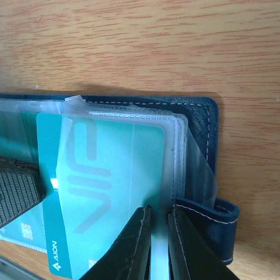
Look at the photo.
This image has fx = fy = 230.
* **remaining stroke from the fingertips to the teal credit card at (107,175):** 1.1 centimetres
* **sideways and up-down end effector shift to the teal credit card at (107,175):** Left by 2.3 centimetres, then up by 1.4 centimetres
